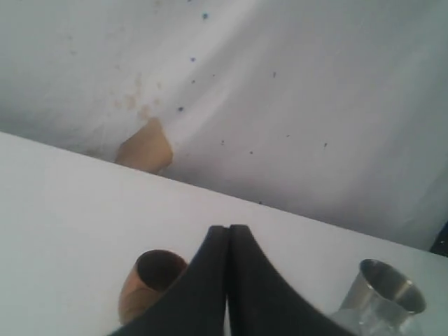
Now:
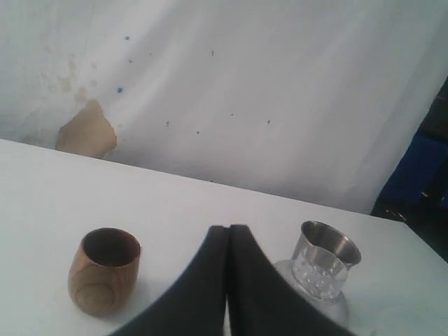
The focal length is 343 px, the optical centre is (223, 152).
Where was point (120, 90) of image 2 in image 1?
[180, 109]
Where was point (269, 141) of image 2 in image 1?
[325, 166]
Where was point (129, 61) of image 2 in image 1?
[191, 81]
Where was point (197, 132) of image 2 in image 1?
[251, 153]
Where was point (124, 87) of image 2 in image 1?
[185, 107]
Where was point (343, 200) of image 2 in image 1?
[404, 235]
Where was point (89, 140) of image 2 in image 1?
[147, 155]
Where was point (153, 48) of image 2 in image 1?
[214, 70]
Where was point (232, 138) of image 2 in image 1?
[286, 161]
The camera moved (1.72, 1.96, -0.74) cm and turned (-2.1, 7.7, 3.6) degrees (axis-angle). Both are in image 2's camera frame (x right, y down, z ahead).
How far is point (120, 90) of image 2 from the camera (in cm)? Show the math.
In image 1: (180, 109)
Lens distortion: small
With the camera's turn undone = (180, 109) rotated by (2.1, -7.7, -3.6) degrees = (129, 99)
Disparity in x = 129 - 120 = 9 px, too small to triangulate
Estimated depth ≈ 70.6 cm
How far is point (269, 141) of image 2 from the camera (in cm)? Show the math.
In image 1: (325, 166)
Lens distortion: small
With the camera's turn undone = (325, 166) rotated by (2.1, -7.7, -3.6) degrees = (277, 148)
Disparity in x = 277 - 269 = 8 px, too small to triangulate
Estimated depth ≈ 82.6 cm
